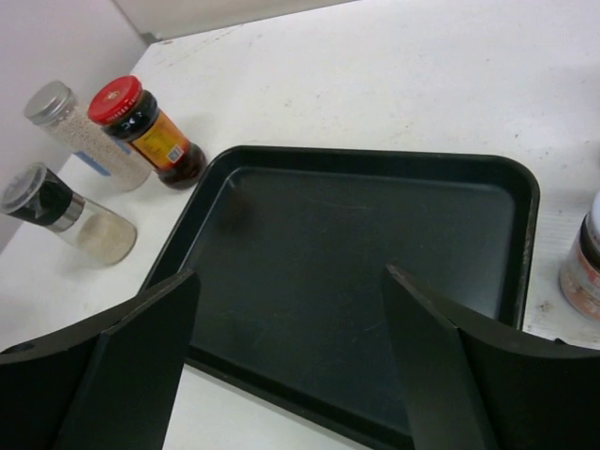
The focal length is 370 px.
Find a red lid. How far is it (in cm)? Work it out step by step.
Location: (115, 98)
Endpoints: (93, 121), (136, 78)
Size in pixels = √((136 − 93)² + (121 − 78)²) = 61 px
Actual size ≈ 6.4 cm
Depth = focal length × actual size ÷ size in pixels = 370 × 6.4 ÷ 61 = 38.8 cm
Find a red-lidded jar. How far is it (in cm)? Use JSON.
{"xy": [129, 116], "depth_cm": 38.2}
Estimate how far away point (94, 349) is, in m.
0.076
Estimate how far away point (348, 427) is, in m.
0.251
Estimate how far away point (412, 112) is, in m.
0.394
